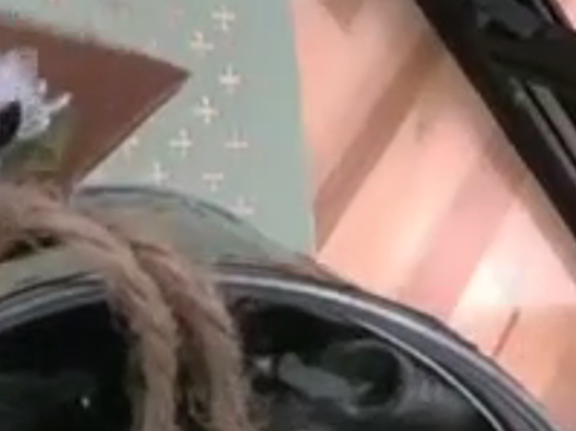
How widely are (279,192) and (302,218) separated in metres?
0.01

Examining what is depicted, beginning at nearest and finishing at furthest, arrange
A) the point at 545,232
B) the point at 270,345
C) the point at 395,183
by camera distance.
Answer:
the point at 270,345
the point at 395,183
the point at 545,232

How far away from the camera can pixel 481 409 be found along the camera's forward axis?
8.5cm

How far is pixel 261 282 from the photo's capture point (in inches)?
3.14

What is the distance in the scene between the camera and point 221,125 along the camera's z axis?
0.26m

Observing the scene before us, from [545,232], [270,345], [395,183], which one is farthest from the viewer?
[545,232]

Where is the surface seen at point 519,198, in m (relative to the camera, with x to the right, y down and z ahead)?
(0.131, -0.008, 0.600)

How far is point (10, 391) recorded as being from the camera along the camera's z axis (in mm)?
78

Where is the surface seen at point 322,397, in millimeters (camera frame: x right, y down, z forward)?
(3, 16, 85)

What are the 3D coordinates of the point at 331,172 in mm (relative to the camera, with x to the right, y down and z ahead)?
(20, -21, 494)

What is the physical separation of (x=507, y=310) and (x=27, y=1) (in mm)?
408

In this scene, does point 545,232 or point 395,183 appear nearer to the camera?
point 395,183

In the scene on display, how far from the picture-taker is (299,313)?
0.08m

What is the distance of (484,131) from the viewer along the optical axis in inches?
23.08

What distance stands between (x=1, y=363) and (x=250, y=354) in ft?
0.07

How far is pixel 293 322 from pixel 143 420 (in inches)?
0.60

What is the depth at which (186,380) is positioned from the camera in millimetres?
79

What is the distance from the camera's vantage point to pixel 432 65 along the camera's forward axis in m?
0.56

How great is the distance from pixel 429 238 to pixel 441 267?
0.058ft

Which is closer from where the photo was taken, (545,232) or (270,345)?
(270,345)

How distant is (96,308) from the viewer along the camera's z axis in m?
0.08

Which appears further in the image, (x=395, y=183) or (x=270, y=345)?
(x=395, y=183)
